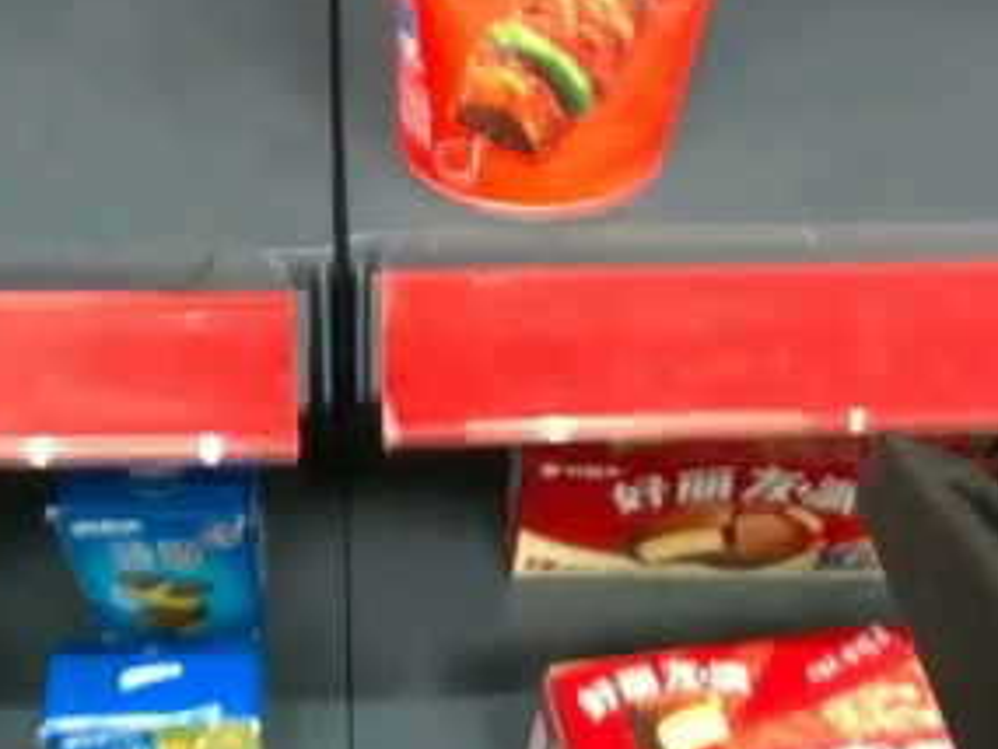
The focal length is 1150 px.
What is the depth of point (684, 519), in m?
0.664
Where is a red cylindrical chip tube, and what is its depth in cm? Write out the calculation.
Location: (558, 29)
Edge pixels: (397, 43), (695, 43)
Apparent size = 695 - 397 = 298 px
True size ~ 6.5 cm
Distance from the camera = focal length * true size / apparent size = 1150 * 6.5 / 298 = 25.1 cm
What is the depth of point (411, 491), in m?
0.736
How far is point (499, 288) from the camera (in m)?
0.266
